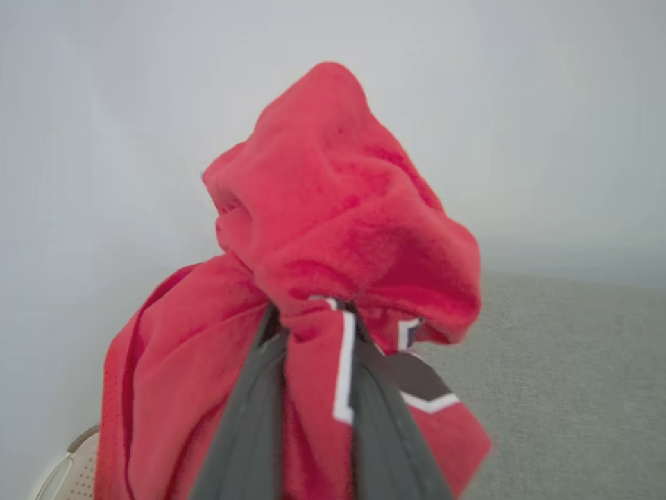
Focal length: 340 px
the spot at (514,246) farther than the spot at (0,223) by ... 16.6 centimeters
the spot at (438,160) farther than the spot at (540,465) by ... 17.7 centimeters
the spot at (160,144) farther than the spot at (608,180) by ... 14.1 centimeters
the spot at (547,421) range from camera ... 32.2 centimeters
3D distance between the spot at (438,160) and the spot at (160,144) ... 46.0 centimeters
